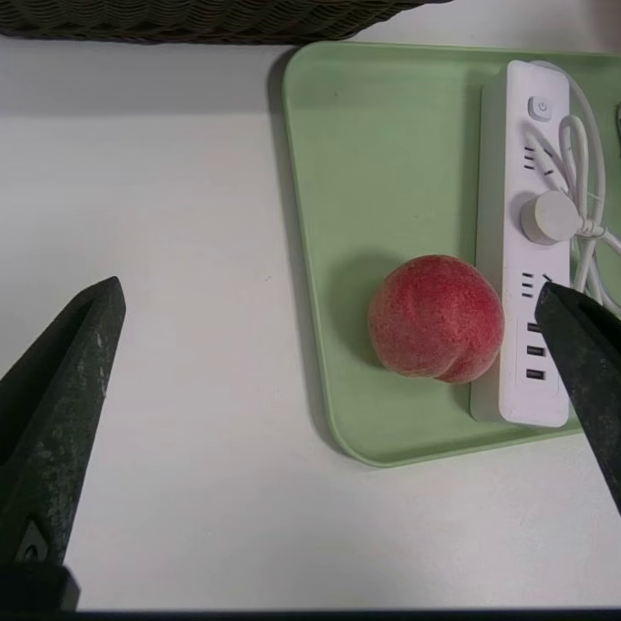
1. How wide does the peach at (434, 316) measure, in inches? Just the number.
2.7
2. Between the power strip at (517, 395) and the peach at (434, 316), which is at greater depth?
power strip
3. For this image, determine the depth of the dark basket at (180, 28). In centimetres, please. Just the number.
32.3
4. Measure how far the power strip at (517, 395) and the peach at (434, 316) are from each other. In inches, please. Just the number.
3.4
